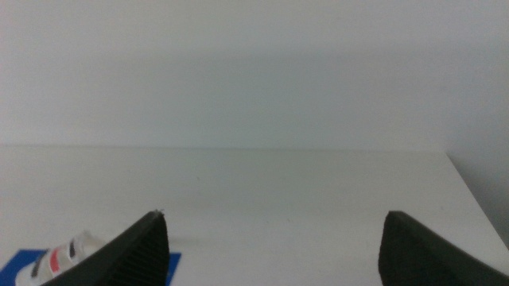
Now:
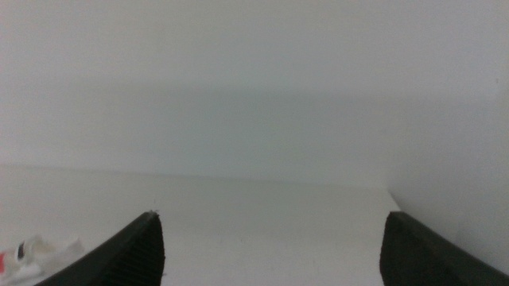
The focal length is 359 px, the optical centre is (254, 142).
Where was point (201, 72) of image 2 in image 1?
[231, 43]
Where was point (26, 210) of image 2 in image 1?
[74, 202]
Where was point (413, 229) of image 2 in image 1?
on the gripper
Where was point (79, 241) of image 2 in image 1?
hidden
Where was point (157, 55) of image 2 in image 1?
[183, 29]
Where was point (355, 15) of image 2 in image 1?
out of view
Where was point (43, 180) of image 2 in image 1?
[88, 168]
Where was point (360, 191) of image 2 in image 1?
[414, 158]
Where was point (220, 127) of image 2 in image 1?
[257, 100]
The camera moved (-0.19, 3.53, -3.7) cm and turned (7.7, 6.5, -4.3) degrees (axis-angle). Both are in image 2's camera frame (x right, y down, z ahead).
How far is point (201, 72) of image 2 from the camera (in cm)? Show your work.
Same point in image 1: (231, 43)
Lens distortion: small
Without the rotation = (231, 43) rotated by (-7.7, -6.5, 4.3) degrees = (196, 90)
Disparity in y = 90 - 72 = 18 px
Pixels from centre = 90 - 142 = -52 px
Depth = (focal length * move down - pixels from centre * move ahead) / disparity = (359 * 3.53 - (-52) * (-3.7)) / 18 = (1267.27 - 192.4) / 18 = 1074.87 / 18 = 59.7 cm
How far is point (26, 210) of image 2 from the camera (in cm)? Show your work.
Same point in image 1: (74, 202)
Lens distortion: small
Without the rotation = (74, 202) rotated by (-7.7, -6.5, 4.3) degrees = (6, 242)
Disparity in y = 242 - 210 = 32 px
Pixels from centre = 242 - 142 = 100 px
Depth = (focal length * move down - pixels from centre * move ahead) / disparity = (359 * 3.53 - 100 * (-3.7)) / 32 = (1267.27 - (-370)) / 32 = 1637.27 / 32 = 51.2 cm
